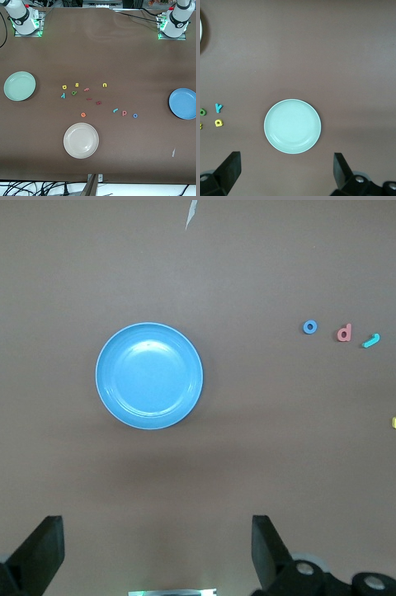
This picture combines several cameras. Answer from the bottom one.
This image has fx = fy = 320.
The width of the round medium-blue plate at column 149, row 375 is 198 millimeters.
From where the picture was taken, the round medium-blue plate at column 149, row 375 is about 602 millimeters away.
